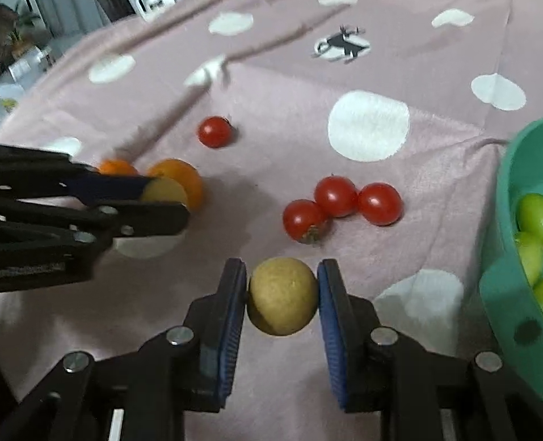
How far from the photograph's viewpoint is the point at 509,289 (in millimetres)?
118

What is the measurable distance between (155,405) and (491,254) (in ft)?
0.55

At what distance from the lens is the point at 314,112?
0.964ft

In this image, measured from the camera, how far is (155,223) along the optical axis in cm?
16.9

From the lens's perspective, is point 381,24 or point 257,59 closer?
point 257,59

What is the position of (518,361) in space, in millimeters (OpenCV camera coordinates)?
(96, 59, 104)

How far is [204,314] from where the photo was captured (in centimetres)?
9.6

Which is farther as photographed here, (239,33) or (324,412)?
(239,33)

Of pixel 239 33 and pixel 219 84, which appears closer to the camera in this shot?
pixel 219 84

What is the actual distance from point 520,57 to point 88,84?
0.59 meters

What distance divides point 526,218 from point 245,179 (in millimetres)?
215

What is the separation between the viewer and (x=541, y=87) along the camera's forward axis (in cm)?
29.7

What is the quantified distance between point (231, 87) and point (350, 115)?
126 mm

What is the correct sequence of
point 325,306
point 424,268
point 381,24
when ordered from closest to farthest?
point 325,306, point 424,268, point 381,24

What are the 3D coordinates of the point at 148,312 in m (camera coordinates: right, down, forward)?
(-0.080, 0.061, 0.213)

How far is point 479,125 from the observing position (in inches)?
10.86

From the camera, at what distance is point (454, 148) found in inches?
9.11

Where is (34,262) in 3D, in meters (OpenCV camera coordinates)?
(-0.085, 0.017, 0.103)

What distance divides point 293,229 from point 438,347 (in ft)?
0.38

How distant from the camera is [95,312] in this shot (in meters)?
0.21

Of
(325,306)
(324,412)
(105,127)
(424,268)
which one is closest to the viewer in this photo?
(325,306)

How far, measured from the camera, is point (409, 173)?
0.824 ft

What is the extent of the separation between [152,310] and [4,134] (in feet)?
1.27
